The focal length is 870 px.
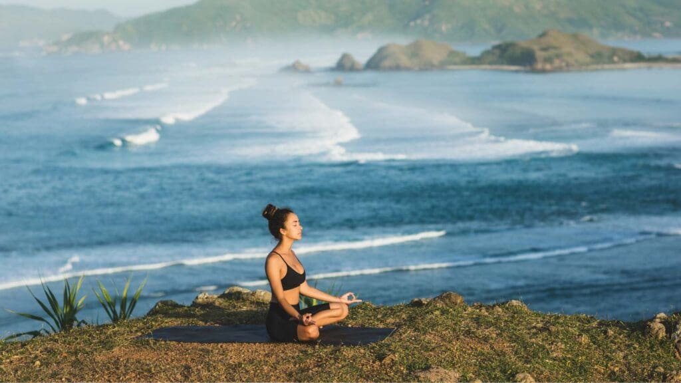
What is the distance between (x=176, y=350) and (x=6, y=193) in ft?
85.8

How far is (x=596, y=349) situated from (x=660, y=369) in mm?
633

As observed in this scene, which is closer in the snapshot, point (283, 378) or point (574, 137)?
point (283, 378)

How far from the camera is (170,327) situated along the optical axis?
356 inches

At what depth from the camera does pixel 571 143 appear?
43.8 meters

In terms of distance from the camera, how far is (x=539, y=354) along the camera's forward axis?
8.01 m

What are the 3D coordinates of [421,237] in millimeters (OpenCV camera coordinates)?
(2189, 1252, 23703)

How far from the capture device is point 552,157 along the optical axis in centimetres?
3869

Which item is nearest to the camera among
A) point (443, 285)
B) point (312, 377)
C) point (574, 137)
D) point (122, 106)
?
point (312, 377)

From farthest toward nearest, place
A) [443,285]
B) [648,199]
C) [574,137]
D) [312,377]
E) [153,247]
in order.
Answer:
[574,137] → [648,199] → [153,247] → [443,285] → [312,377]

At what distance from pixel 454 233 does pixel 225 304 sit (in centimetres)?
1443

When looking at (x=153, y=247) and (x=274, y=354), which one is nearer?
(x=274, y=354)

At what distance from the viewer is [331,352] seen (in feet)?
25.7

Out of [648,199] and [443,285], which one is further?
[648,199]

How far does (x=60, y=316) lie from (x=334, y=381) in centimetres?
401

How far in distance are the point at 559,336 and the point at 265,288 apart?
10.2m

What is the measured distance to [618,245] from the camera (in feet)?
70.7

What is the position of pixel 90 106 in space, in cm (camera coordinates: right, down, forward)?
(-1996, -681, 6975)

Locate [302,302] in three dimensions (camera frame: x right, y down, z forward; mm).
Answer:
(-549, 1599, 12555)

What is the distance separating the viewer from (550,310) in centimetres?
1602

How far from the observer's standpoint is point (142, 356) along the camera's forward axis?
26.2 feet

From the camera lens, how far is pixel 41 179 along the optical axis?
1384 inches

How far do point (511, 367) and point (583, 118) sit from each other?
5292 cm
